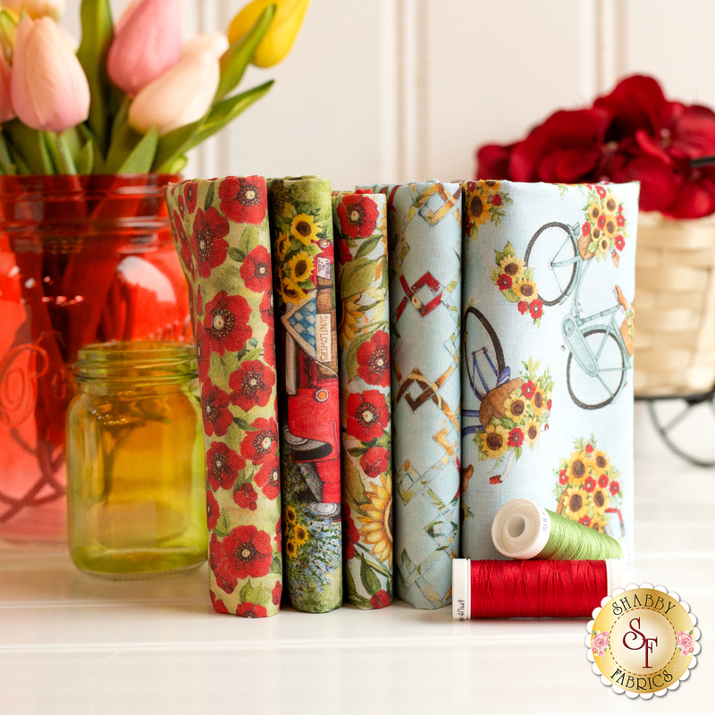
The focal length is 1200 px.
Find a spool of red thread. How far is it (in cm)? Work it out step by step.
Pixel: (531, 587)
Opposite edges: (452, 593), (624, 584)
Apparent size = sqrt((624 - 452)^2 + (593 - 584)^2) = 172 px
Actual size ≈ 6.0 cm
Depth = focal length * actual size / apparent size = 1200 * 6.0 / 172 = 41.9 cm
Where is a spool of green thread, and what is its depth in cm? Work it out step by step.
Pixel: (548, 535)
Opposite edges: (492, 523), (623, 551)
Apparent size = sqrt((623 - 492)^2 + (551 - 523)^2) = 134 px
Actual size ≈ 4.8 cm
Depth = focal length * actual size / apparent size = 1200 * 4.8 / 134 = 43.0 cm
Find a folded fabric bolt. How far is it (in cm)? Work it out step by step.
Pixel: (234, 383)
Opposite edges: (220, 180), (252, 616)
Apparent size = sqrt((252 - 220)^2 + (616 - 180)^2) = 437 px
Actual size ≈ 15.4 cm
Depth = focal length * actual size / apparent size = 1200 * 15.4 / 437 = 42.3 cm
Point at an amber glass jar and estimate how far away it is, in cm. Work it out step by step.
Pixel: (135, 460)
Opposite edges: (135, 342), (137, 576)
Apparent size = sqrt((137 - 135)^2 + (576 - 342)^2) = 234 px
Actual size ≈ 9.2 cm
Depth = focal length * actual size / apparent size = 1200 * 9.2 / 234 = 47.2 cm
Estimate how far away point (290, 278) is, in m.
0.426
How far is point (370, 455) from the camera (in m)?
0.435
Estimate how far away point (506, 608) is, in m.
0.423
